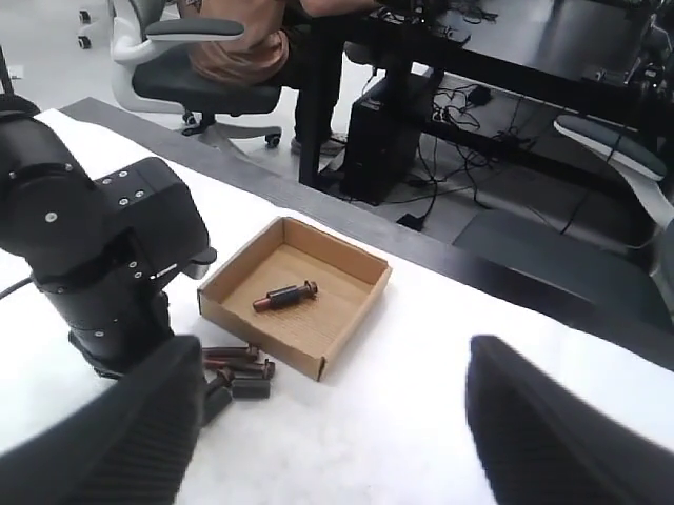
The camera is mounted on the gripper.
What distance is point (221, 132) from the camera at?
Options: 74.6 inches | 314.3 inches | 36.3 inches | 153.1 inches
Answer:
74.6 inches
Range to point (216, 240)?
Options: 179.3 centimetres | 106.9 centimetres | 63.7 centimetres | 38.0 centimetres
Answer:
63.7 centimetres
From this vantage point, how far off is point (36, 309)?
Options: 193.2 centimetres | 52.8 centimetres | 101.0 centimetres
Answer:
52.8 centimetres
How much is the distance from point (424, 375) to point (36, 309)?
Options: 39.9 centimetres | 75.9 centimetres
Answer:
39.9 centimetres
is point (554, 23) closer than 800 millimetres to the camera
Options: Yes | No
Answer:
No
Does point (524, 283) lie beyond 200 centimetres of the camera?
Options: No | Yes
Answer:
No
